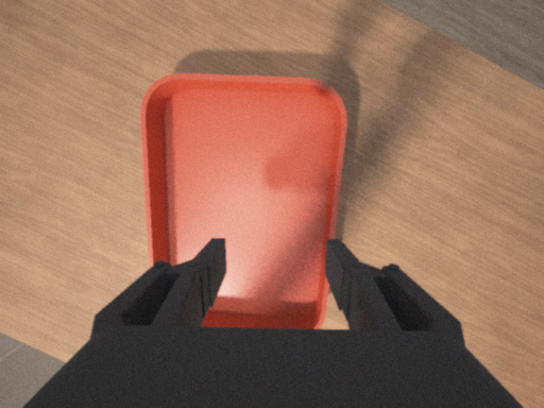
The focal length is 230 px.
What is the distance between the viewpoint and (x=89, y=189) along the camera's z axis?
0.30m

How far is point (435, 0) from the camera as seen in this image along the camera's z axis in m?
1.03

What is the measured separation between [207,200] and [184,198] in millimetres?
30

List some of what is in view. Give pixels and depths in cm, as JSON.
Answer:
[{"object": "tray", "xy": [247, 188], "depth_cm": 28.7}]

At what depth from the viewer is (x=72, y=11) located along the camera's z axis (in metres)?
0.26

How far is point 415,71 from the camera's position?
0.25 m

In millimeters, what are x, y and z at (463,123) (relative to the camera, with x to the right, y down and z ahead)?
(217, -91, 260)

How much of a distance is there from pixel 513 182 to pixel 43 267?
625 millimetres

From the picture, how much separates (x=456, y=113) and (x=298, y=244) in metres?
0.24

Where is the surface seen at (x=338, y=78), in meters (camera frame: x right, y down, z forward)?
(0.075, -0.142, 0.259)

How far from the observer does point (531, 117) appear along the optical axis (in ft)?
0.84

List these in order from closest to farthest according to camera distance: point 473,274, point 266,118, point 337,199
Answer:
1. point 337,199
2. point 266,118
3. point 473,274

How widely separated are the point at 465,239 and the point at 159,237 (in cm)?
38.2

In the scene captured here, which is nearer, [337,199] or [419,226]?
[337,199]

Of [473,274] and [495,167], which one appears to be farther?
[473,274]

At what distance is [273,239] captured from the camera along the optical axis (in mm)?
297

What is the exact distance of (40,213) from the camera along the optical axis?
313mm

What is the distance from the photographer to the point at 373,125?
26.7 cm
